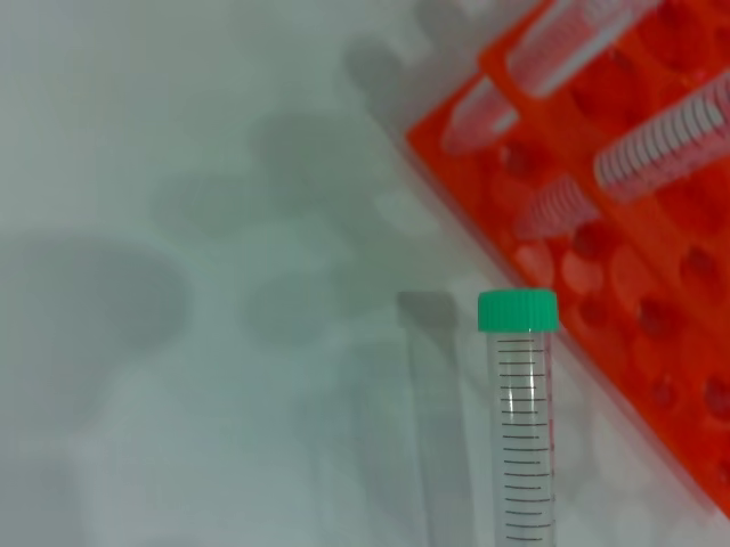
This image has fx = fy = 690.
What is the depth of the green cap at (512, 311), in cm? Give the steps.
Physical size ≈ 2.0 cm
Edges: (478, 311), (557, 311)
Size in pixels = 557 - 478 = 79 px
Distance = focal length × physical size / size in pixels = 690 × 2.0 / 79 = 17.5 cm
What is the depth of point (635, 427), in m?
0.244
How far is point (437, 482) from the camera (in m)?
0.212
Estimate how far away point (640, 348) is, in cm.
24.2
